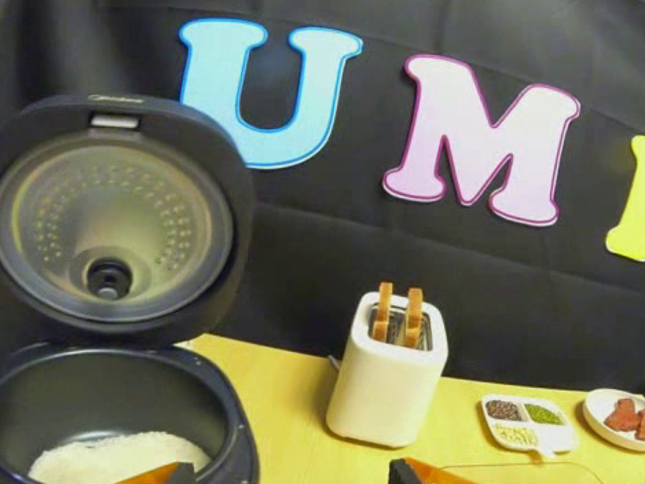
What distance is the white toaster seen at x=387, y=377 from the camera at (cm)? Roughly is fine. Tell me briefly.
The depth is 49 cm.
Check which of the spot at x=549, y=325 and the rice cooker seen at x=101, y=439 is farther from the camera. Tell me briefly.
The spot at x=549, y=325, by depth.
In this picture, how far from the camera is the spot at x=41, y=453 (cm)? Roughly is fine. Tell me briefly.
The camera is 30 cm from the spot at x=41, y=453.
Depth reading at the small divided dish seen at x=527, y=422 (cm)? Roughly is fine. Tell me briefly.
Its depth is about 60 cm.
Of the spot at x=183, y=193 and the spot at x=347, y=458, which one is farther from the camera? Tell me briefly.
The spot at x=347, y=458.
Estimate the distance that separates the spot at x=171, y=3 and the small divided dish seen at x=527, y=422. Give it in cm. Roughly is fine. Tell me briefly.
About 106 cm apart.
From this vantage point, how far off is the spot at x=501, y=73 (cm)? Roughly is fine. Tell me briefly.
Approximately 73 cm.
